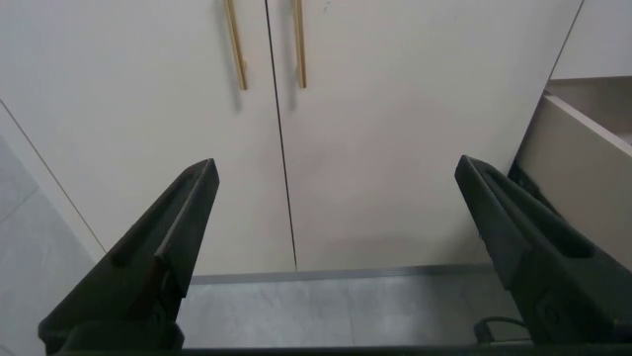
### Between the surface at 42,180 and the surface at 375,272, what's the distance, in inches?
29.4

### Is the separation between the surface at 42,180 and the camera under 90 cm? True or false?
true

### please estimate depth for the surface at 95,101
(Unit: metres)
0.466

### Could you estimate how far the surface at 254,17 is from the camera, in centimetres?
40.7

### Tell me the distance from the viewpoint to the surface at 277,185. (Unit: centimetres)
59.0

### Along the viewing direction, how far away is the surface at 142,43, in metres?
0.419

